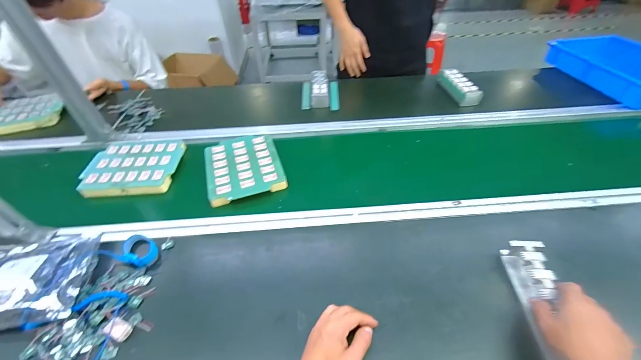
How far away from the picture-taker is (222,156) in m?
0.732

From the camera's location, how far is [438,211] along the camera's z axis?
0.597 meters

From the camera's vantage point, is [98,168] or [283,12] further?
[283,12]

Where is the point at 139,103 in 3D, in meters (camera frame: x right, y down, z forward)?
(-0.636, -0.269, 0.972)

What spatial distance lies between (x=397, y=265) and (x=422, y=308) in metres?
0.079

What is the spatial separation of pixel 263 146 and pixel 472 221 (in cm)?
53.1

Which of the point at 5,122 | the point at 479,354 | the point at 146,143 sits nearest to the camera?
the point at 479,354

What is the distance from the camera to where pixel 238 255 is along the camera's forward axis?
0.535m

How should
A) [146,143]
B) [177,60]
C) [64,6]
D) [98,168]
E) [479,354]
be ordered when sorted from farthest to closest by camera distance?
[177,60], [64,6], [146,143], [98,168], [479,354]

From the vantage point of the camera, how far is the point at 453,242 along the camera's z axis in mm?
516

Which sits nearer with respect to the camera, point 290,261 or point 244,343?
point 244,343

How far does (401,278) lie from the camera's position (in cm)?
48.5

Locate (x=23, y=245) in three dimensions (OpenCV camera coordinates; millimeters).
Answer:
(-598, 132, 557)

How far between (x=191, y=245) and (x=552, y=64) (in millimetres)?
1416

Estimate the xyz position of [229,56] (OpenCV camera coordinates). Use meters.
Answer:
(-0.819, -1.103, 2.480)

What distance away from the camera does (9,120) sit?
2.898 feet

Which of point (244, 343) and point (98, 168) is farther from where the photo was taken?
point (98, 168)

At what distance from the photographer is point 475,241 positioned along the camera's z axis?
1.722 feet

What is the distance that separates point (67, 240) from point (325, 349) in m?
0.562

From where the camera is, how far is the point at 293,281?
1.600ft

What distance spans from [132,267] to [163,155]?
0.322 metres

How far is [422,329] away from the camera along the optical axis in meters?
0.434

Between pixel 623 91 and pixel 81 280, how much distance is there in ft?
4.872
